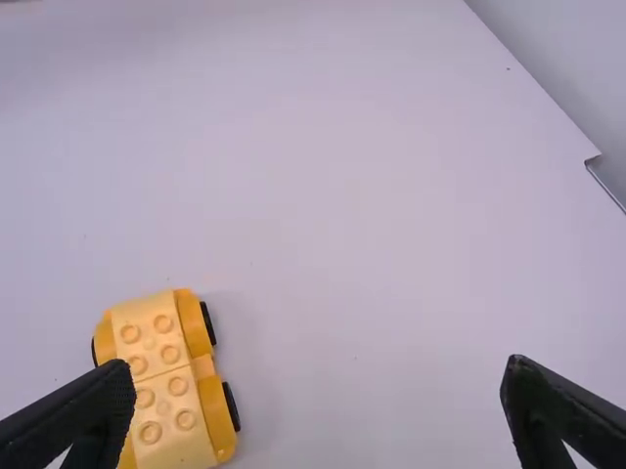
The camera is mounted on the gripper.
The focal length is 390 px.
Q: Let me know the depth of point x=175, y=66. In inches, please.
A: 13.0 inches
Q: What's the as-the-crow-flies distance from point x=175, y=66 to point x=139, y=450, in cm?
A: 29.4 centimetres
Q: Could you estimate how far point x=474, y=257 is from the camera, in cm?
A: 28.6 centimetres
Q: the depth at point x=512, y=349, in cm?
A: 25.7 centimetres
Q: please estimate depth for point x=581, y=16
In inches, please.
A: 14.2 inches
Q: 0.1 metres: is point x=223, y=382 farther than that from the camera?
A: yes
